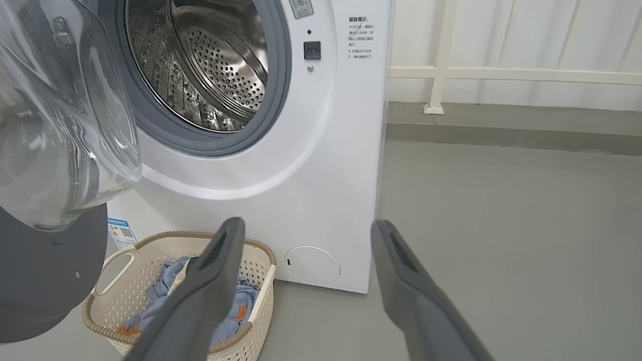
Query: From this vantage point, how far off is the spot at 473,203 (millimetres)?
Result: roughly 890 mm
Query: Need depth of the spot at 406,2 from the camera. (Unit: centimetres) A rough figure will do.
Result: roughly 106 cm
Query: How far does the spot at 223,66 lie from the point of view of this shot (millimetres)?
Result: roughly 747 mm
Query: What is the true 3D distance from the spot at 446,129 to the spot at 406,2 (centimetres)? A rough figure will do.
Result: roughly 44 cm
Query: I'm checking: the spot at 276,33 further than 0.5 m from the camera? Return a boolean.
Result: false
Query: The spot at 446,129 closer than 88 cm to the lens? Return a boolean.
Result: false
